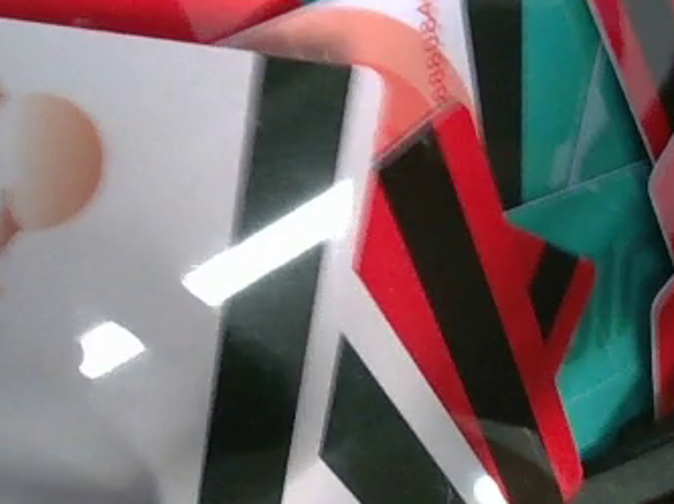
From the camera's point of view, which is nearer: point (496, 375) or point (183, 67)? Pretty sure it's point (183, 67).
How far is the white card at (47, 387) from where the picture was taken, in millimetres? 81 millimetres or so.
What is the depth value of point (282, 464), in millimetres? Estimated at 104 millimetres.
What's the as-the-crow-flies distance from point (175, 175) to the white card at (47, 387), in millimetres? Approximately 26 millimetres.
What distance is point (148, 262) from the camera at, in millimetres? Estimated at 84 millimetres.
